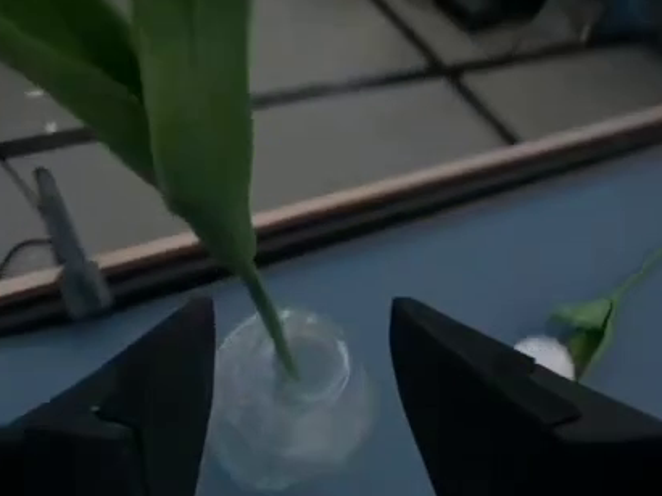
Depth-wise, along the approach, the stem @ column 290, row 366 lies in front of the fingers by 65 millimeters.
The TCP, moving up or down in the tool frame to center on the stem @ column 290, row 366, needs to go 54 millimeters down.
